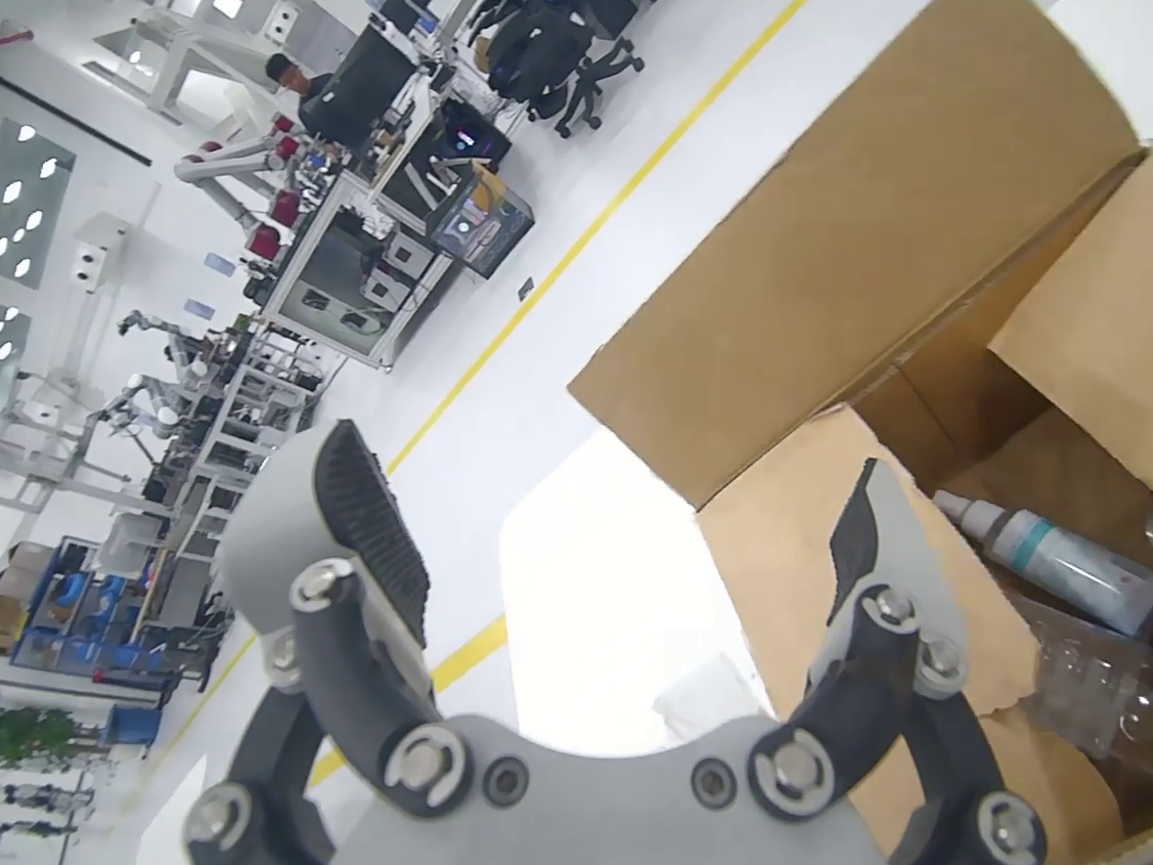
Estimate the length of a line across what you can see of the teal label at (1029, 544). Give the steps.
True span ≈ 3.7 cm
Edges: (1012, 569), (1047, 521)
Span in the image = √((1047 - 1012)² + (569 - 521)²) = 59 px
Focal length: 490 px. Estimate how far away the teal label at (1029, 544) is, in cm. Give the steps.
Depth = focal length × true span / span in the image = 490 × 3.7 / 59 = 30.7 cm
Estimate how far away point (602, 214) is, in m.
2.25
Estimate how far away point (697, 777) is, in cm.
6.0
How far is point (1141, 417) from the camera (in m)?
0.21
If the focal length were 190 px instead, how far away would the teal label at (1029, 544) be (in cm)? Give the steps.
Depth = focal length × true span / span in the image = 190 × 3.7 / 59 = 11.9 cm
